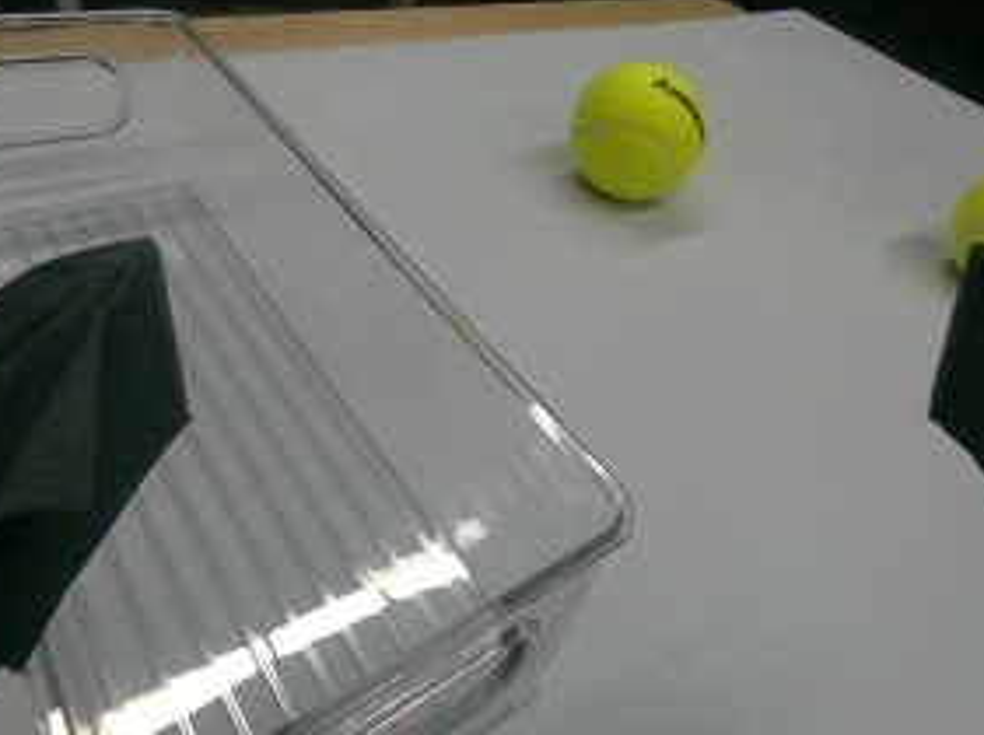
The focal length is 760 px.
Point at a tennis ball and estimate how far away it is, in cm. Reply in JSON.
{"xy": [639, 113], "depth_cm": 34.6}
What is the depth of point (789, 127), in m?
0.507
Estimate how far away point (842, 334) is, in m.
0.337
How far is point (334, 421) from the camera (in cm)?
24.1
